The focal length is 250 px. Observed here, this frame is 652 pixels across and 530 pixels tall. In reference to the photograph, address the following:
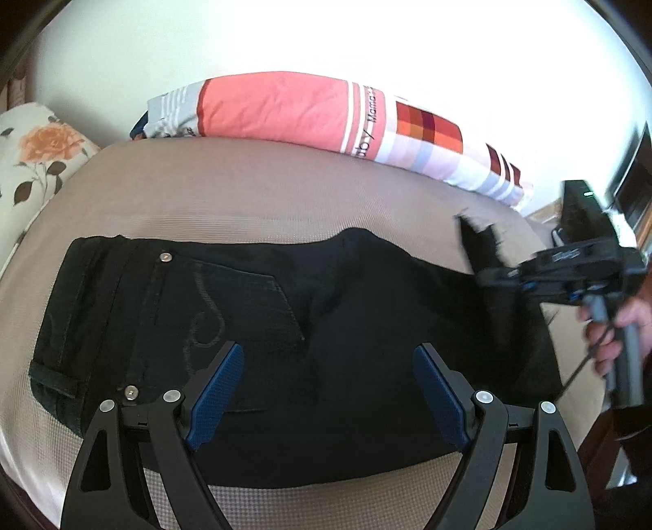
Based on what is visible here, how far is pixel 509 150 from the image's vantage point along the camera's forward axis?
1.737 feet

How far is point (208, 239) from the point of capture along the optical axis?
25.8cm

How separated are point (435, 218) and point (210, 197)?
0.360m

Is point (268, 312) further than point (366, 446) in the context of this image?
Yes

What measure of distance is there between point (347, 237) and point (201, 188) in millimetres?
217

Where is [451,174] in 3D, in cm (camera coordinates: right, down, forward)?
(28.5, -22.9, 49.2)

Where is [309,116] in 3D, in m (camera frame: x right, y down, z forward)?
(-0.031, -0.289, 0.395)

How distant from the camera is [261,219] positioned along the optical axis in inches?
11.64

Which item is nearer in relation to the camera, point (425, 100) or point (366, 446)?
point (366, 446)

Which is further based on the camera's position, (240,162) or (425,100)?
(425,100)

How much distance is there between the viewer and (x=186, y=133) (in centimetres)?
39.2

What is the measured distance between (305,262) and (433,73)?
53.0cm

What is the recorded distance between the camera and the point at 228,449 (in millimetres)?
132

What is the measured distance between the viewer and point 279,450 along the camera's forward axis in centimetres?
14.3

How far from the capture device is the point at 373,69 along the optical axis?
1.287 feet

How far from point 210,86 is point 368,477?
616 millimetres

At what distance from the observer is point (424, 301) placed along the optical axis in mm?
262

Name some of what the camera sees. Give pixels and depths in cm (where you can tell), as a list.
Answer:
- beige mattress (245, 196): 31.5 cm
- floral pillow (37, 155)
- hem (477, 237)
